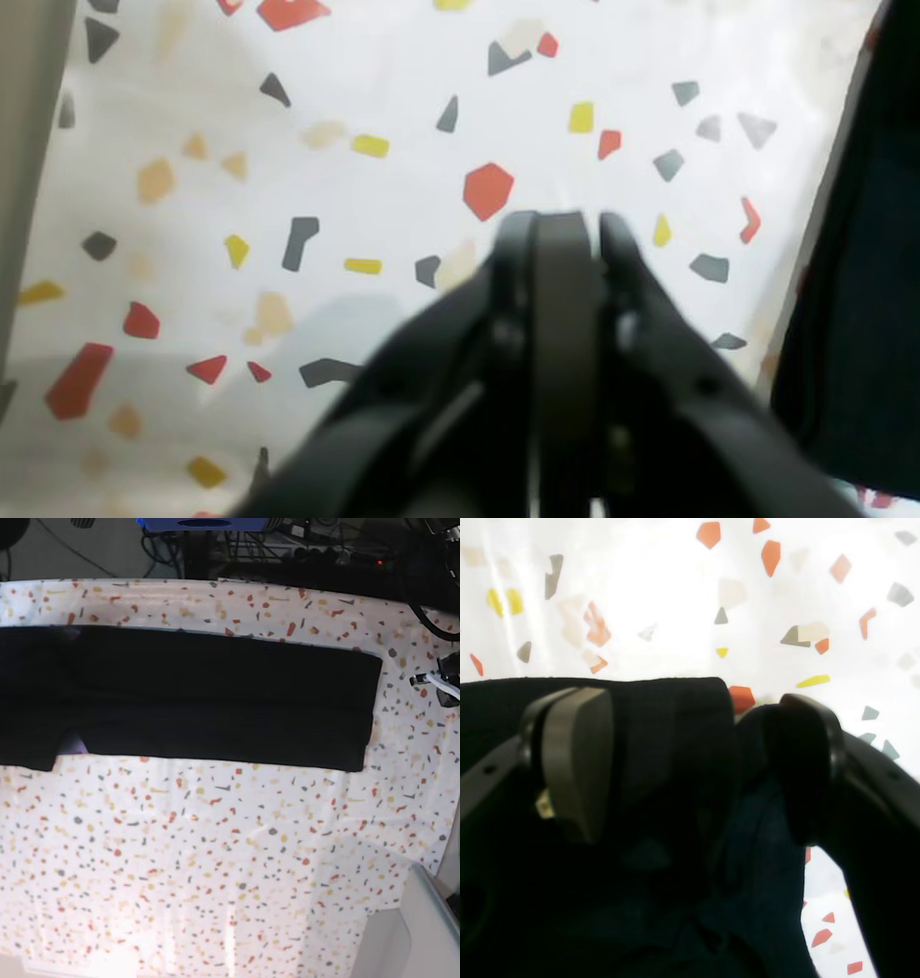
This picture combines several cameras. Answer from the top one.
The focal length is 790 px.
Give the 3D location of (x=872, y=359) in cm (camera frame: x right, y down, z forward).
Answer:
(11.0, 2.6, 19.7)

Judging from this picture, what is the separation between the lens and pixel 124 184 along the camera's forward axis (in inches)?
8.30

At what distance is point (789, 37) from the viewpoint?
19.8 centimetres

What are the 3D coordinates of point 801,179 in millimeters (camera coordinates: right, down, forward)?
(89, -21, 198)

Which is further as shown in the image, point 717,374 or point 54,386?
point 54,386

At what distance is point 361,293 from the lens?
0.21m

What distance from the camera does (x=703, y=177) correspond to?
0.20 metres

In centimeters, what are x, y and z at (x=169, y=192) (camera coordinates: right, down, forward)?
(-7.2, -1.6, 21.0)

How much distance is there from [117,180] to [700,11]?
15.3cm

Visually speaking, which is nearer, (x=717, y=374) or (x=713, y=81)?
(x=717, y=374)

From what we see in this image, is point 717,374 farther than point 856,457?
No

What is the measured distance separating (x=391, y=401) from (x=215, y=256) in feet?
0.45

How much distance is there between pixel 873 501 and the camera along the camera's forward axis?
0.653 feet

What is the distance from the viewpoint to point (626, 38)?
202 mm

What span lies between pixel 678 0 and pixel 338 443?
0.16 m

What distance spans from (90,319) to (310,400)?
0.191 ft

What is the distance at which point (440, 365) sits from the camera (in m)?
0.09

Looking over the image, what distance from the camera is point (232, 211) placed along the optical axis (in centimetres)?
21.0

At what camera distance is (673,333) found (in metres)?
0.09

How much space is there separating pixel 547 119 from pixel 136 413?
130mm

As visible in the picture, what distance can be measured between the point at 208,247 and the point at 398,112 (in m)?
0.06
